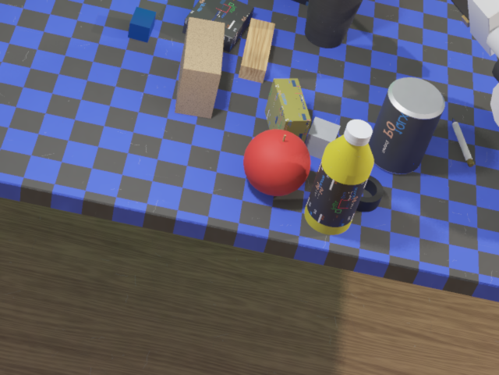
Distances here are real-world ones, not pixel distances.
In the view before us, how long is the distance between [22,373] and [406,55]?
875mm

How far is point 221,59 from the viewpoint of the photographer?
1.480 meters

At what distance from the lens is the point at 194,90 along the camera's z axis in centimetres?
148.3

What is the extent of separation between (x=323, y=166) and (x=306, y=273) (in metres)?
0.947

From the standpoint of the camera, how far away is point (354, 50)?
1.668 metres

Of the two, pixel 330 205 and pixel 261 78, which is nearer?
pixel 330 205

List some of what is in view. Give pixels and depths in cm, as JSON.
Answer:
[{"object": "cube", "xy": [320, 137], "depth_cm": 148.6}]

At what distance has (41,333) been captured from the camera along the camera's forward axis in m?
2.083

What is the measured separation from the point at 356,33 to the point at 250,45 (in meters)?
0.185

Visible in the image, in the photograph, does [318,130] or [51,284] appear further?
[51,284]

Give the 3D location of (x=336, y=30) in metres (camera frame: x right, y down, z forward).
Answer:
(0.122, -0.219, 1.631)

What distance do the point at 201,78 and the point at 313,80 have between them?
204 mm

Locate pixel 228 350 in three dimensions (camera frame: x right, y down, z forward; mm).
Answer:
(-38, 298, 2134)

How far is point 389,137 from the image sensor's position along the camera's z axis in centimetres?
147.4

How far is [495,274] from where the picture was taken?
1.432 meters

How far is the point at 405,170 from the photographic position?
4.950 ft

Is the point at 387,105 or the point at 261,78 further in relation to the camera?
the point at 261,78

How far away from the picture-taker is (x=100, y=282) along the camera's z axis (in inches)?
85.90
